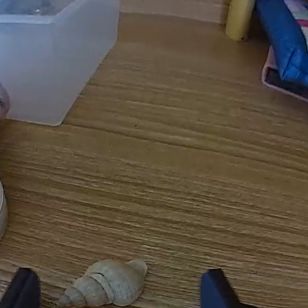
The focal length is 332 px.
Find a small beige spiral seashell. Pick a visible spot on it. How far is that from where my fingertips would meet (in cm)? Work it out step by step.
Where the fingertips would meet: at (120, 284), depth: about 12.9 cm
Small beige spiral seashell: at (104, 282), depth: about 12.3 cm
Ahead = object depth - fingertip depth = 12.3 - 12.9 = -0.6 cm
Right of the fingertips: about -0.6 cm
Down from the fingertips: about -0.2 cm
Straight-line distance = sqrt(ahead^2 + right^2 + down^2) = sqrt((-0.6)^2 + (-0.6)^2 + (-0.2)^2) = 0.9 cm
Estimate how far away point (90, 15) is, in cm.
19.9
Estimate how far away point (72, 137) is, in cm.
19.8
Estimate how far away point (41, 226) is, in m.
0.151
